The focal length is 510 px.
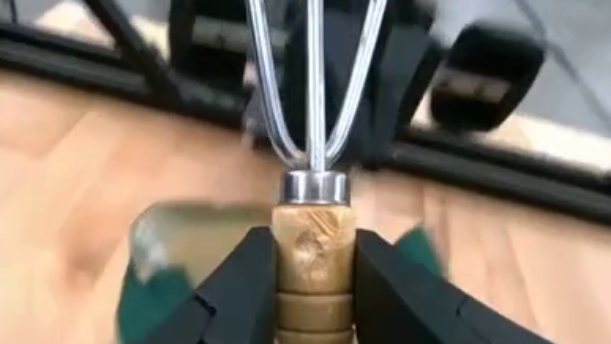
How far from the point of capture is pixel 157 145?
0.452 m

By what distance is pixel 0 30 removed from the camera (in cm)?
50.0

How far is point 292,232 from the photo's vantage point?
0.321 ft

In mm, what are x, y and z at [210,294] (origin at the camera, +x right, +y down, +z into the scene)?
(-14, 18, 74)

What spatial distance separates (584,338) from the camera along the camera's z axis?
396mm

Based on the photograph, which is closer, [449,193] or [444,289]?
[444,289]

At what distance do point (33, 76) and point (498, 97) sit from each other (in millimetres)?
426

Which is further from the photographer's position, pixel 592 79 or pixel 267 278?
pixel 592 79

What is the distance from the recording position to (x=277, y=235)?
99 millimetres

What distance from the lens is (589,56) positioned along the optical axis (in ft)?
11.449

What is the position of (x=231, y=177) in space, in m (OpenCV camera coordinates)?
(-0.065, 0.005, 0.442)

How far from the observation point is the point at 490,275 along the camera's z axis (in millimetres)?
424

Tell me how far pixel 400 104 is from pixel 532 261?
11.28 inches

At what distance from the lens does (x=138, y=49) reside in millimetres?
456

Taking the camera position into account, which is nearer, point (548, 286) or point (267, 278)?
point (267, 278)

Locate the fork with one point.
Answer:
(311,90)

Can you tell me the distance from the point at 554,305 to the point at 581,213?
13.6cm

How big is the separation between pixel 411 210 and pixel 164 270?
0.321 meters
